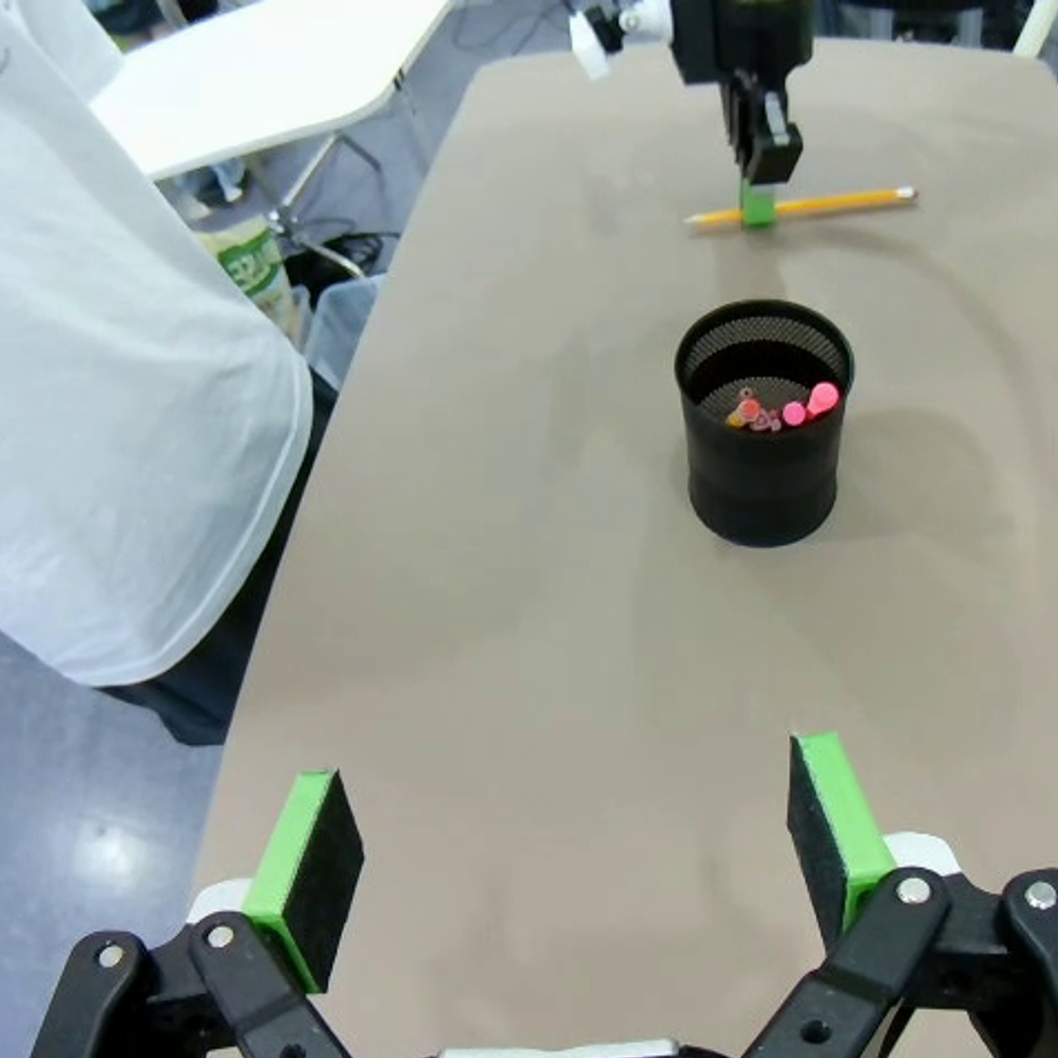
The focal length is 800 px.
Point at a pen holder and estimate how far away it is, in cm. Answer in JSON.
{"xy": [759, 486], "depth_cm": 37.1}
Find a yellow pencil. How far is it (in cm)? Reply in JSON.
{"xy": [892, 198], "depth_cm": 52.6}
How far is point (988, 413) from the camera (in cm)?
42.7
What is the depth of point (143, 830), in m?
1.438
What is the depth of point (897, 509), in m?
0.411
